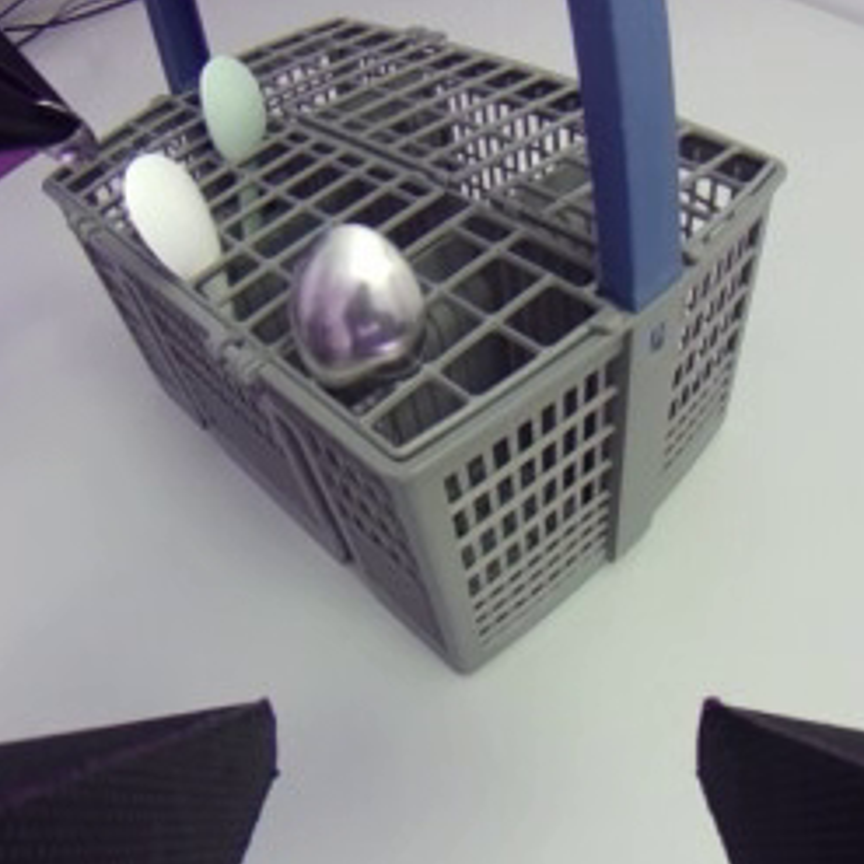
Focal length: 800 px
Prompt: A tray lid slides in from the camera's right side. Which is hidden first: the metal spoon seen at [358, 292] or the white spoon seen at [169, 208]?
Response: the metal spoon

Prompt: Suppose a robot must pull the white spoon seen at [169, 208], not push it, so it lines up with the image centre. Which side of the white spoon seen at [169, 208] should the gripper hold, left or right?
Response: right

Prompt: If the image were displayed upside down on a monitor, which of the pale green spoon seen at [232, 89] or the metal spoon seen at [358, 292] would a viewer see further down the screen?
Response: the pale green spoon

